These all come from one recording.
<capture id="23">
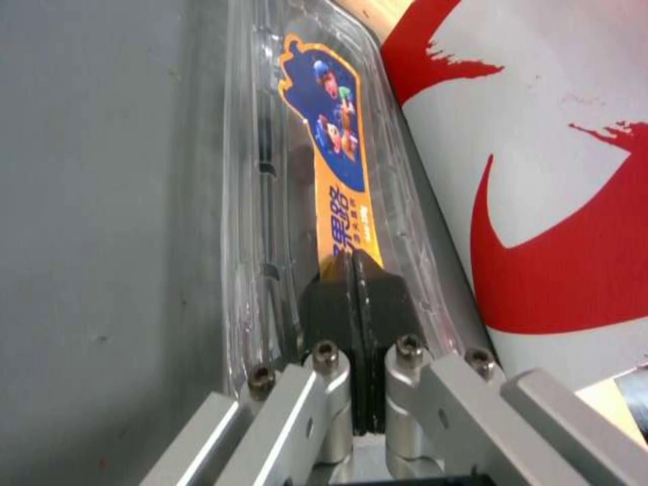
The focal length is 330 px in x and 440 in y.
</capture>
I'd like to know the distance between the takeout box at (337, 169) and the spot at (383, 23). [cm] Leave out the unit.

25.6

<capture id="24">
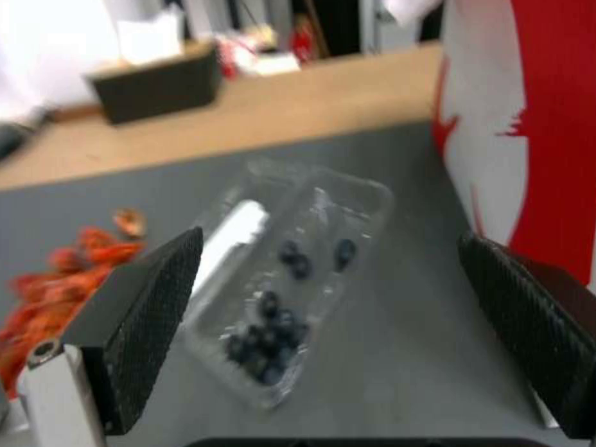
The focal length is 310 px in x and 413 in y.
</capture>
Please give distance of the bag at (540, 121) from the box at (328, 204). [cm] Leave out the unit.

22.0

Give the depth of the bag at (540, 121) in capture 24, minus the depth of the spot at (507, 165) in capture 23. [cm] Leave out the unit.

-7.3

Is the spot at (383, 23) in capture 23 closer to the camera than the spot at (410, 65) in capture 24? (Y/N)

Y

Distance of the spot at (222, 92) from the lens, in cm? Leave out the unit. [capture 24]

63.9

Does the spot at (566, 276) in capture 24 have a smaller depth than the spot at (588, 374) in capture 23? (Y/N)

Y

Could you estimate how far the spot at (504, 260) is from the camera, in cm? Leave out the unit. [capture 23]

24.1

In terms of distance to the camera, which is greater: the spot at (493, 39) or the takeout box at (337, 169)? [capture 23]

spot at (493, 39)

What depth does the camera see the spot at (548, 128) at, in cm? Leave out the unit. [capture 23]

22.1

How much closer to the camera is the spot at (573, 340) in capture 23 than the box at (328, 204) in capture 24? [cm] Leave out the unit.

15.7

